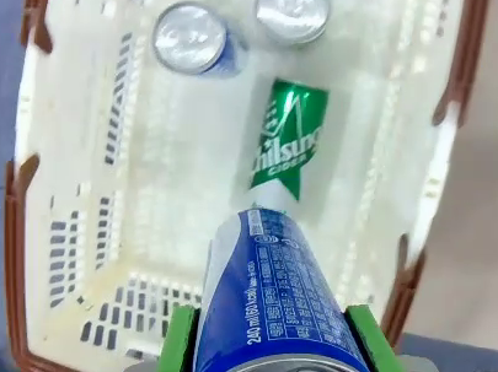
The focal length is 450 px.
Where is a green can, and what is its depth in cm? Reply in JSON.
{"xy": [289, 138], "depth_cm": 37.2}
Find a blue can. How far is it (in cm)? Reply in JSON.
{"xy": [274, 312], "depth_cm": 11.7}
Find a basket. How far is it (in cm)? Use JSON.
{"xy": [35, 66], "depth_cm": 22.7}
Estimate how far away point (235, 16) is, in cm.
39.5
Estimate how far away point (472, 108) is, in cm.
40.0
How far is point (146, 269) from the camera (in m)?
0.46
